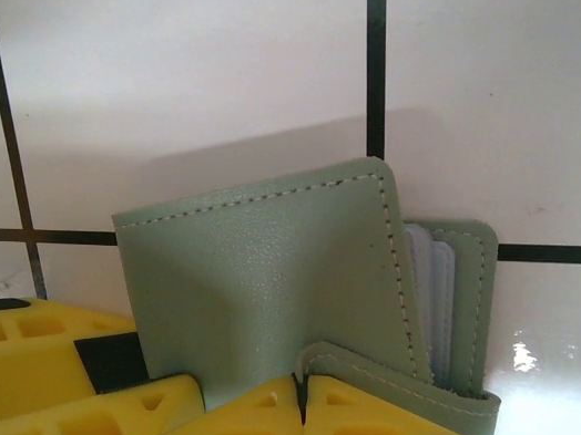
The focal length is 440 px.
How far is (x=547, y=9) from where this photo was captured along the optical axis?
8.4 centimetres

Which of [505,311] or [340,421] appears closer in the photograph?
[340,421]

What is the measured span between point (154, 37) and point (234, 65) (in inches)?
0.83

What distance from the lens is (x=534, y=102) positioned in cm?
8.8

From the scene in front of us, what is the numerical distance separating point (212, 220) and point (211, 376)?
0.126 feet

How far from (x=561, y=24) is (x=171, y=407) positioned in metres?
0.110

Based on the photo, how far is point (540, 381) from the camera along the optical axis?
0.099 meters

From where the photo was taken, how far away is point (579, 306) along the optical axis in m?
0.093

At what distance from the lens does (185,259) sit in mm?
100

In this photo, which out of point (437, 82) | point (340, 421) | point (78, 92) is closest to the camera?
point (340, 421)

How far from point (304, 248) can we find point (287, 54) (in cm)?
4.3

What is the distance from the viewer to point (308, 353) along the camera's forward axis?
0.301ft

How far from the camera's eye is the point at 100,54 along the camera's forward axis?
0.360ft

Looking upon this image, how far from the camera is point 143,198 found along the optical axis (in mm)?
115

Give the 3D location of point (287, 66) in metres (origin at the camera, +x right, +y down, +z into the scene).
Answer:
(-0.001, -0.033, 0.099)

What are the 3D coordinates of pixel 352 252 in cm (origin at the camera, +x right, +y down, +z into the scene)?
(1.2, 0.7, 8.7)

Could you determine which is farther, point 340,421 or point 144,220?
point 144,220

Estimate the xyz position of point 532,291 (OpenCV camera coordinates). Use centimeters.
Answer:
(5.4, 1.6, 9.5)

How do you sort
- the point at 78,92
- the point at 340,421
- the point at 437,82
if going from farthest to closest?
the point at 78,92 > the point at 437,82 > the point at 340,421

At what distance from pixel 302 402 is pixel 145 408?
39 mm

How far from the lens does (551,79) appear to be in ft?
0.282

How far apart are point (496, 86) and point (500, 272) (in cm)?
4.0

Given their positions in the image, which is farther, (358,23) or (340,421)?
(358,23)
